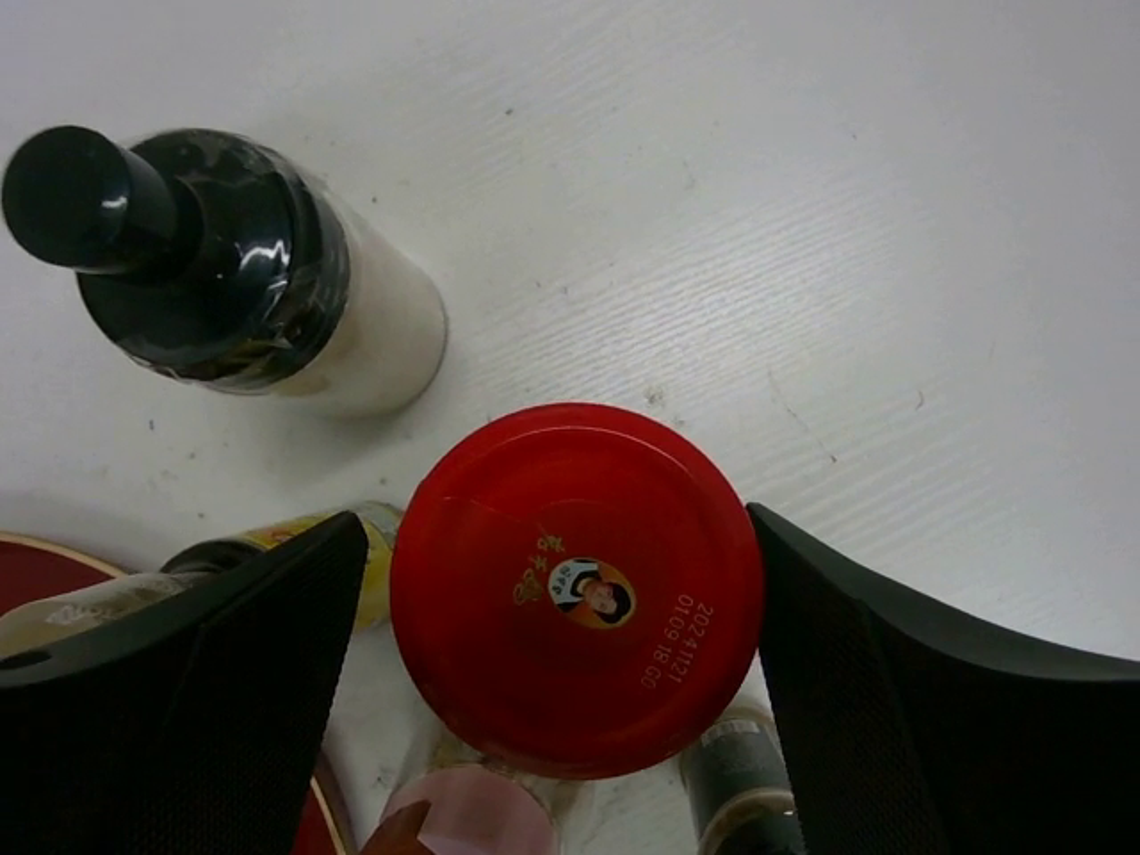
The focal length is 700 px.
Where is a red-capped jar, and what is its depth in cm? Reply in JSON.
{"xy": [579, 570], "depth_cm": 12.0}
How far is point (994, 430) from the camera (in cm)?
24.7
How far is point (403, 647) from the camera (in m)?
0.12
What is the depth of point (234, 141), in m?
0.15
